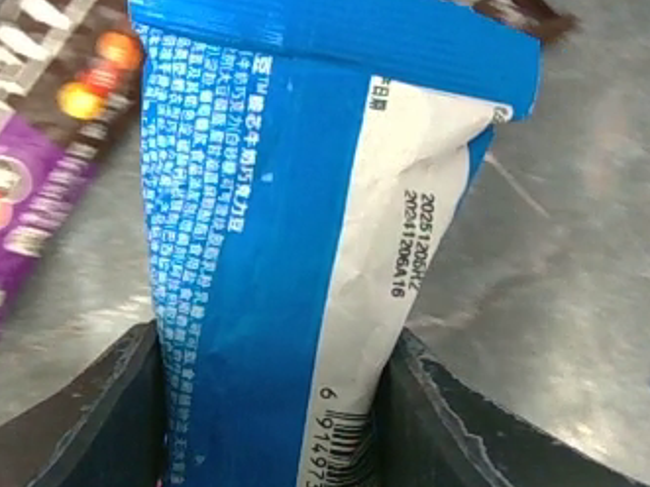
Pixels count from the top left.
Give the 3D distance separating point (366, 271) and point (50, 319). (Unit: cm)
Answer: Just about 13.2 cm.
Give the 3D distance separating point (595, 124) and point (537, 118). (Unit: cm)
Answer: Just about 1.3 cm.
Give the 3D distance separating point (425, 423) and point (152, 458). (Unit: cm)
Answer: Just about 4.3 cm.
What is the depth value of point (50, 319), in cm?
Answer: Approximately 22.8 cm.
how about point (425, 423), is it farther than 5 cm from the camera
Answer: yes
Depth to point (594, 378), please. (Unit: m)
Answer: Roughly 0.204 m from the viewpoint.
